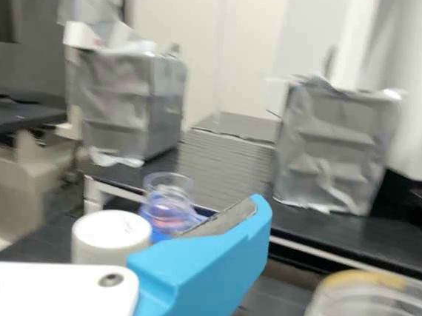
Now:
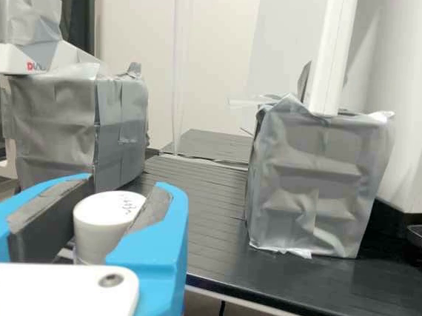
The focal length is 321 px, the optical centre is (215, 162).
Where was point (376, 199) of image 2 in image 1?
[388, 168]
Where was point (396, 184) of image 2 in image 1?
[405, 156]
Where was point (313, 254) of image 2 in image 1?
[330, 211]
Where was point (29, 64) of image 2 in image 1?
[95, 40]
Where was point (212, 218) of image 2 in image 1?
[242, 180]
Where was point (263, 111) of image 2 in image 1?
[293, 87]
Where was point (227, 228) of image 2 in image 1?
[256, 187]
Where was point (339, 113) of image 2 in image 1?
[359, 90]
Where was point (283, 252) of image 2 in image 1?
[306, 208]
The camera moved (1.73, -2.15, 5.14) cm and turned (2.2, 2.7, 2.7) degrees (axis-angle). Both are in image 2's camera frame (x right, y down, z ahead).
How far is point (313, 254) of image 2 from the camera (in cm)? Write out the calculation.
In image 1: (330, 211)
Lens distortion: small
Without the rotation = (330, 211) rotated by (-2.2, -2.7, -2.7) degrees = (316, 218)
Shift in y = 218 - 254 = -36 px
Pixels from centre = 218 - 162 = 56 px
Depth = (focal length * move down - pixels from centre * move ahead) / shift = (321 * (-2.15) - 56 * 5.14) / (-36) = (-690.15 - 287.84) / (-36) = -977.99 / (-36) = 27.2 cm
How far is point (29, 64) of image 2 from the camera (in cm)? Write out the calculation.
In image 1: (95, 40)
Lens distortion: small
Without the rotation = (95, 40) rotated by (-2.2, -2.7, -2.7) degrees = (74, 58)
Shift in x = 74 - 29 = 45 px
Pixels from centre = 74 - 215 = -141 px
Depth = (focal length * move right - pixels from centre * move ahead) / shift = (321 * 1.73 - (-141) * 5.14) / 45 = (555.33 - (-724.74)) / 45 = 1280.07 / 45 = 28.4 cm
